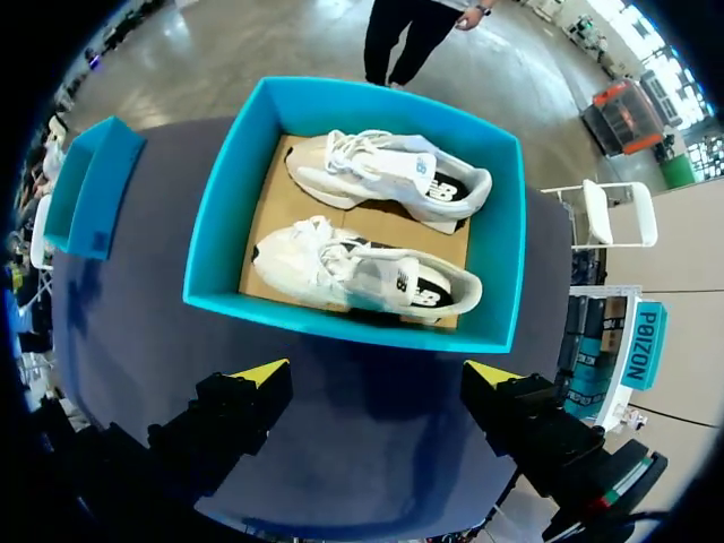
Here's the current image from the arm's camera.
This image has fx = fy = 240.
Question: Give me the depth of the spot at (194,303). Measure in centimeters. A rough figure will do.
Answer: 19

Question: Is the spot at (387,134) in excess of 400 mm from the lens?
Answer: no

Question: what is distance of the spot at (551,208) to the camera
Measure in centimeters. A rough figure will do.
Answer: 44

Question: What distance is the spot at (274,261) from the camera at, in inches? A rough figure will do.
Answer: 11

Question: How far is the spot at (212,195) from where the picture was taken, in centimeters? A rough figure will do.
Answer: 20

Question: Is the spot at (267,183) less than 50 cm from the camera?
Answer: yes

